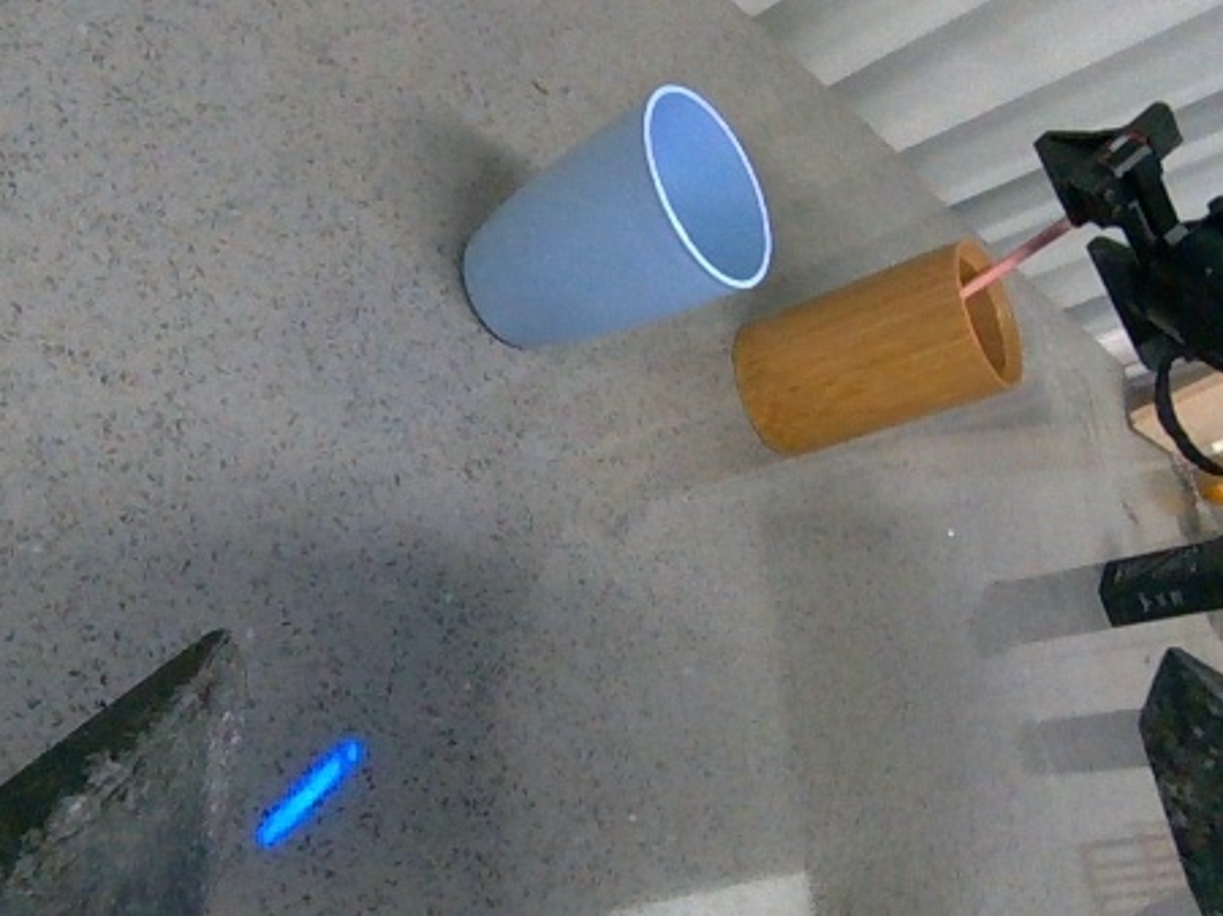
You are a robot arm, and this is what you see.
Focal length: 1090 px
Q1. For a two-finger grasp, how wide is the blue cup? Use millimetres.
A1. 66 millimeters

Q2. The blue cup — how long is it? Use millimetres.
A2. 117 millimeters

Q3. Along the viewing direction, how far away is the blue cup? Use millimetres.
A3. 361 millimeters

